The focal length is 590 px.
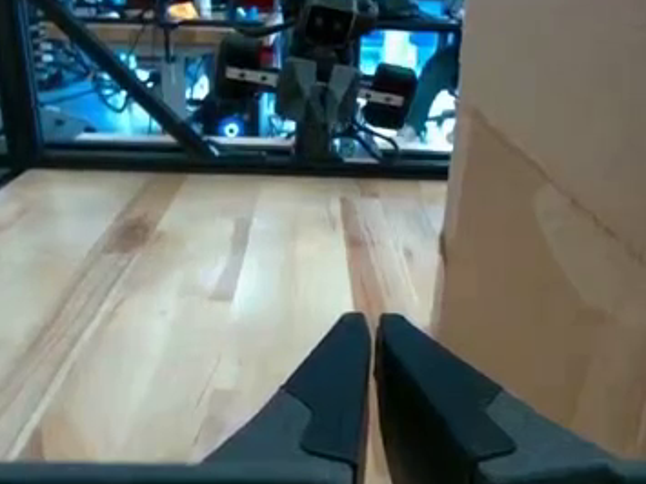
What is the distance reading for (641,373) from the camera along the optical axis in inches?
6.02

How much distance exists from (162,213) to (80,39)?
211 mm

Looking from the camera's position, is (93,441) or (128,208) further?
(128,208)

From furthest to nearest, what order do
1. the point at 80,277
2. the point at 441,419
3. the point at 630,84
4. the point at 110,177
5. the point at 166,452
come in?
the point at 110,177
the point at 80,277
the point at 166,452
the point at 630,84
the point at 441,419

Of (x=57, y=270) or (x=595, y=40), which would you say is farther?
(x=57, y=270)

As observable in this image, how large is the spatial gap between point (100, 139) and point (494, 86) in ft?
1.99

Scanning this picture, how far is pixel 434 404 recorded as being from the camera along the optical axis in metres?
0.07

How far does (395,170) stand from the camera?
77.3 centimetres

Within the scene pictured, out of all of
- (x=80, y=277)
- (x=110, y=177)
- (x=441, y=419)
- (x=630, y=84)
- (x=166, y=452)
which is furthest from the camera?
(x=110, y=177)

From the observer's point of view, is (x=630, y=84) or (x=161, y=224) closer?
(x=630, y=84)

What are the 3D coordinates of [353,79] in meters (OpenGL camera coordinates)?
(0.030, 0.157, -0.570)

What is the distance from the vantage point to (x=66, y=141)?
2.391ft

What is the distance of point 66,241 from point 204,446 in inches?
12.72

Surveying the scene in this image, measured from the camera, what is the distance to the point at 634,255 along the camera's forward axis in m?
0.15

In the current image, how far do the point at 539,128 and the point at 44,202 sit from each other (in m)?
0.59

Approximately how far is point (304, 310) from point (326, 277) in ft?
0.20

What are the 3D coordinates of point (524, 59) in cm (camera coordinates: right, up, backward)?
(7.5, 6.8, -21.9)

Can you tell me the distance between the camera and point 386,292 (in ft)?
1.68

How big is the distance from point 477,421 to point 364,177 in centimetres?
71.6

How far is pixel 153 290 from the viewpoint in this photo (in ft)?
1.60

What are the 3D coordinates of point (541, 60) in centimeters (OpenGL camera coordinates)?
(7.7, 6.4, -20.6)

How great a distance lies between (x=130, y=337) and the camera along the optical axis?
0.42 meters

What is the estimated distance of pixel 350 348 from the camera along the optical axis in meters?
0.09
